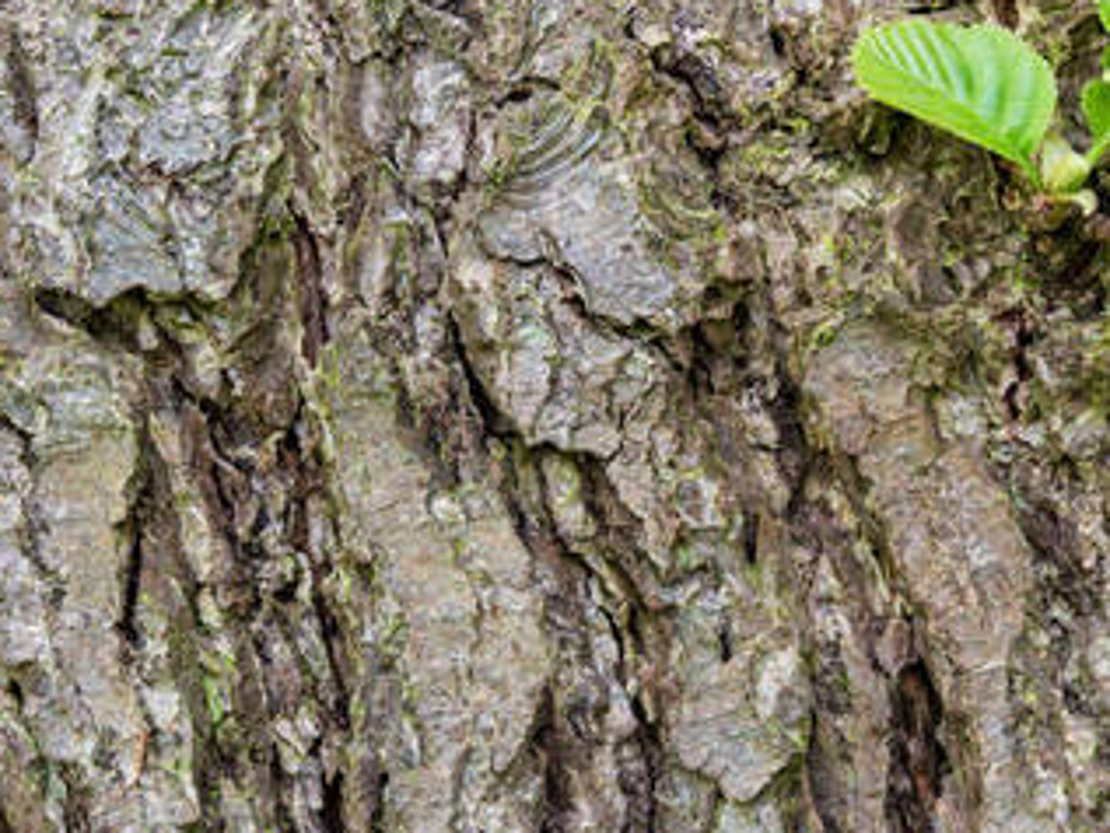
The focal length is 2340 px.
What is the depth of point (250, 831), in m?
0.356
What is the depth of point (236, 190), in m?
0.349
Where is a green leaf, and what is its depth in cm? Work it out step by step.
Location: (961, 82)
Edge pixels: (856, 40), (1048, 117)
Apparent size = √((1048 - 856)² + (117 - 40)²) = 207 px
True size ≈ 3.0 cm
Distance from the camera = focal length × true size / apparent size = 2340 × 3.0 / 207 = 33.9 cm
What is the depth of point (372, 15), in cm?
35.3
